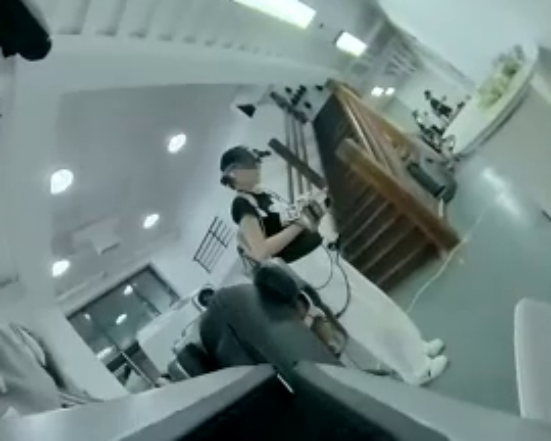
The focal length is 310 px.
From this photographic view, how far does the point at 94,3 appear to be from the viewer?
52.54 inches

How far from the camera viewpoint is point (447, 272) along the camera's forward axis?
2.216 meters

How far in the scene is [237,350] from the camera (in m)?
0.144

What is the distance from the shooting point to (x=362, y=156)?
99.78 inches

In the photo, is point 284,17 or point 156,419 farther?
point 284,17

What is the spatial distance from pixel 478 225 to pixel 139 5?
2985mm

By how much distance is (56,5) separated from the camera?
3.622 ft

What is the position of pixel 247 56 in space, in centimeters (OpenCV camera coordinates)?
(-26.3, -153.0, 266.1)

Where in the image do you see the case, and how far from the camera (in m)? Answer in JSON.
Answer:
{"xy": [243, 315], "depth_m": 0.151}

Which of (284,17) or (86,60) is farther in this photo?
(284,17)

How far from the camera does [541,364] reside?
0.306 metres

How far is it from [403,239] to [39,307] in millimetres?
3481

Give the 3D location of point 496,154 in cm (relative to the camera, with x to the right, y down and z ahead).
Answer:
(74.8, -22.4, 89.3)

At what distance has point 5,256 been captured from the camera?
1947 mm

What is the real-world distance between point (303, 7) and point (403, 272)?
8.469 feet

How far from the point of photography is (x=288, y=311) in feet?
0.529

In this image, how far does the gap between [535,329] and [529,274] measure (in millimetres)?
1445
